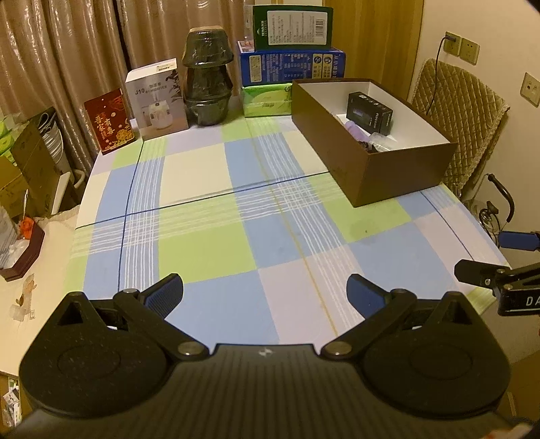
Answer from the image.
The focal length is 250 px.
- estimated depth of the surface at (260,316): 307 millimetres
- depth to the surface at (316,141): 524 millimetres
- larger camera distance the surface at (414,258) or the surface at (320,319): The surface at (414,258)
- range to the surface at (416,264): 346 millimetres
